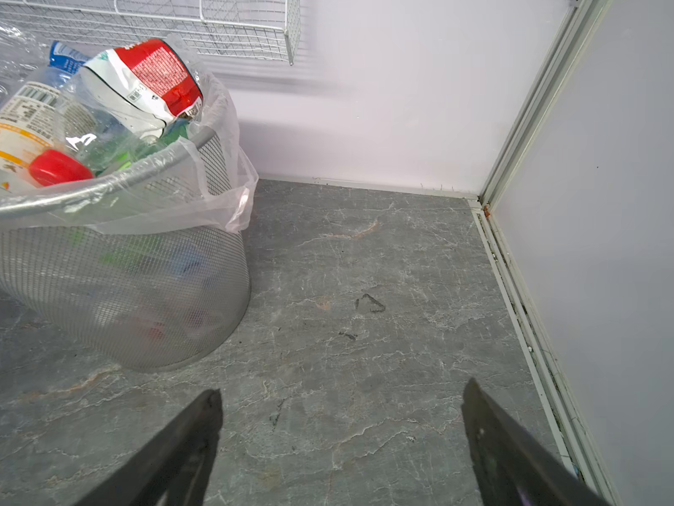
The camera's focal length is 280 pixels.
The distance between the lens and the spot at <664, 42> is 33.0 centimeters.
The distance between the lens and the spot at <30, 232> is 18.9 centimeters.
The distance between the lens and the spot at <444, 406> is 37.5 centimeters.
The distance between the lens and the spot at <579, 445> is 39.6 centimeters.
The distance between the lens and the spot at <223, 188> is 26.1 centimeters.
The distance between the lens and the spot at <436, 33> is 48.2 centimeters.
